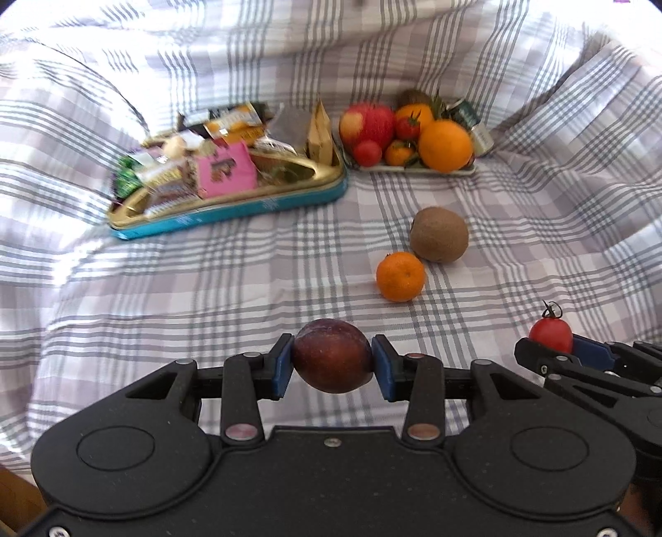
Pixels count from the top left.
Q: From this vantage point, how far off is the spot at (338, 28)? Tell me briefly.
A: Close to 304 mm.
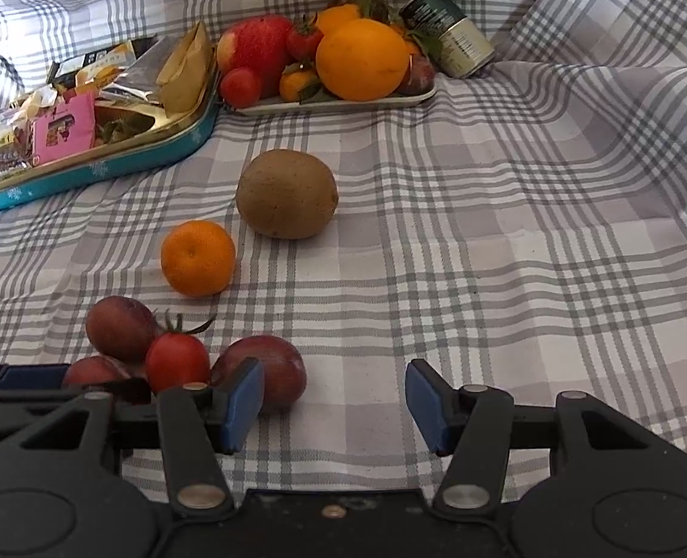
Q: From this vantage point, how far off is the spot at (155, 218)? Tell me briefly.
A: Close to 299 mm.
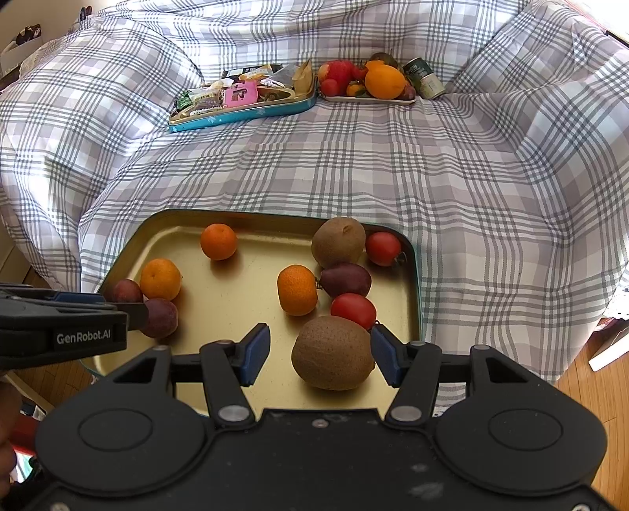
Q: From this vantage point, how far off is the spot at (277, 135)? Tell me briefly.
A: Close to 439 mm.
